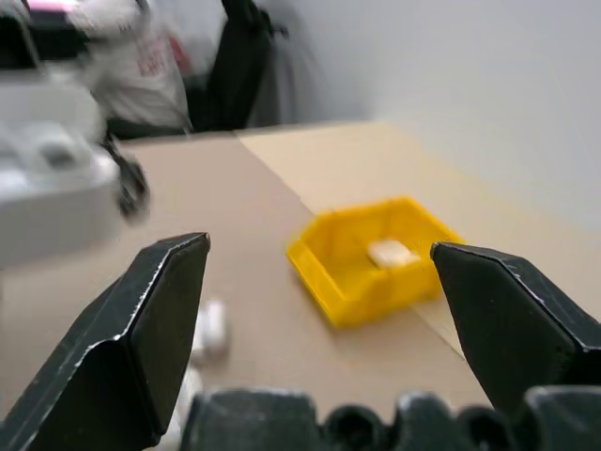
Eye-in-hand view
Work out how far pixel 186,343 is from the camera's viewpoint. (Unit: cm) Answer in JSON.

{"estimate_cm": 8.1}

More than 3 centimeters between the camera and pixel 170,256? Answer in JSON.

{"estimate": true}

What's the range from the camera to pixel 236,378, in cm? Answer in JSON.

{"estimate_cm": 29.9}

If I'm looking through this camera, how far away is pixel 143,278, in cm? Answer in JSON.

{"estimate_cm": 6.8}

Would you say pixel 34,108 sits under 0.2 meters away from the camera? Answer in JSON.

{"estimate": true}

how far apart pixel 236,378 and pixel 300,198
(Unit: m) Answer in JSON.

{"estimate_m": 0.329}

